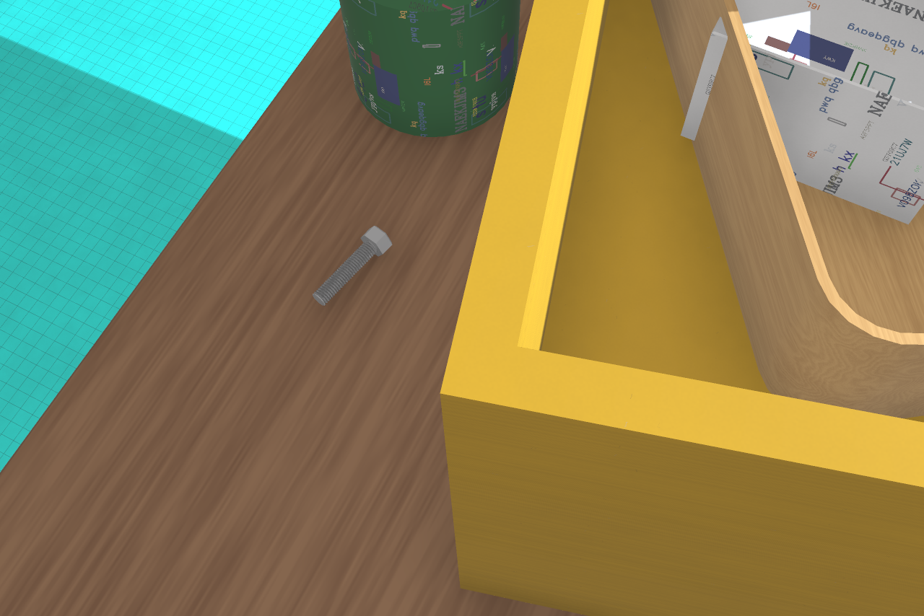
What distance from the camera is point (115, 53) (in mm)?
1399

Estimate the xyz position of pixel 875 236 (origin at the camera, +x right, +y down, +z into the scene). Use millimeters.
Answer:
(197, -34, 468)

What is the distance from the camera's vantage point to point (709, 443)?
0.202 metres

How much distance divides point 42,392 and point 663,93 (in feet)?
3.015

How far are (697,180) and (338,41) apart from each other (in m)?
0.207

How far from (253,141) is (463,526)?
0.894 ft

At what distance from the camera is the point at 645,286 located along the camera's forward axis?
1.516 feet

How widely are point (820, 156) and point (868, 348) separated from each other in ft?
0.431

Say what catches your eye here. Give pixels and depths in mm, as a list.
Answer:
- bolt (352, 265): 463 mm

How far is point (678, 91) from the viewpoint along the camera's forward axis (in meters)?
0.509

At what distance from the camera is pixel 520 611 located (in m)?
0.401

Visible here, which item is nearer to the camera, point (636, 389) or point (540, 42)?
point (636, 389)

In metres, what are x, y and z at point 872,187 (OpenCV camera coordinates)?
(0.192, -0.057, 0.460)

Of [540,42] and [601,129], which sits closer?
[540,42]

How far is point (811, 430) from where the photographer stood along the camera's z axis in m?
0.203

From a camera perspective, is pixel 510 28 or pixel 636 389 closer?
pixel 636 389

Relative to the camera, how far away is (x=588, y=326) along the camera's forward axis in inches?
17.84

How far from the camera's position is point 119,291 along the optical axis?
1229 millimetres
